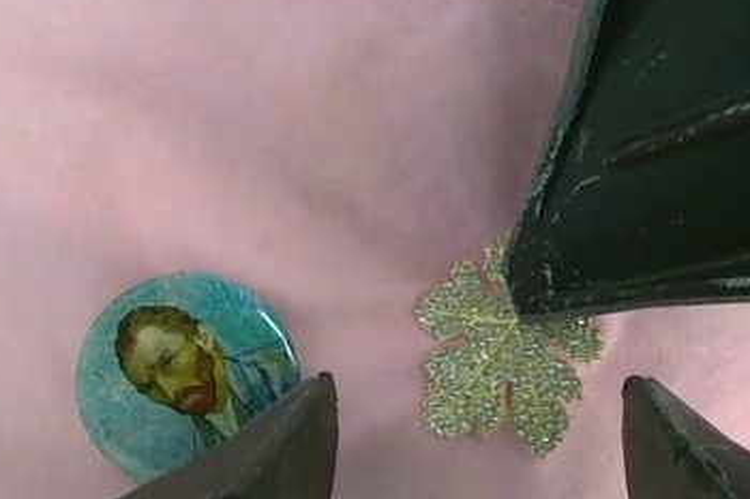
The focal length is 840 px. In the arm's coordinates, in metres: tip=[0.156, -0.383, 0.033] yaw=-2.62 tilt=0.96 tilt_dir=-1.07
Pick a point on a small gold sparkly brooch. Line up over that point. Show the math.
Small gold sparkly brooch: at (511, 375)
Going straight down, the gripper lands at: (475, 398)
Gap right in the image: about 0.007 m
Gap up in the image: about 0.005 m
Image right, in the arm's axes = (cos(yaw), sin(yaw)) = (cos(-2.62), sin(-2.62)) = (-0.867, -0.498)
Image up, in the arm's axes = (-sin(yaw), cos(yaw)) = (0.498, -0.867)
Move = gap right * image right + gap up * image up = 0.007 * (-0.867, -0.498) + 0.005 * (0.498, -0.867) = (-0.004, -0.008) m
Target = tip + move = (0.156, -0.383) + (-0.004, -0.008) = (0.152, -0.391) m
Distance to move = sqrt((-0.004)^2 + (-0.008)^2) = 0.009 m
Lined up before moving (within 0.02 m)? 0.009 < 0.02, so yes
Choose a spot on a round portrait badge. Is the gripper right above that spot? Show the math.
Round portrait badge: at (187, 354)
Going straight down, the gripper lands at: (475, 398)
Gap right in the image: about -0.056 m
Gap up in the image: about 0.009 m
Image right, in the arm's axes = (cos(yaw), sin(yaw)) = (cos(-2.62), sin(-2.62)) = (-0.867, -0.498)
Image up, in the arm's axes = (-sin(yaw), cos(yaw)) = (0.498, -0.867)
Move = gap right * image right + gap up * image up = -0.056 * (-0.867, -0.498) + 0.009 * (0.498, -0.867) = (0.053, 0.020) m
Target = tip + move = (0.156, -0.383) + (0.053, 0.020) = (0.209, -0.363) m
Distance to move = sqrt(0.053^2 + 0.020^2) = 0.057 m
Lined up (within 0.02 m)? 0.057 >= 0.02, so no
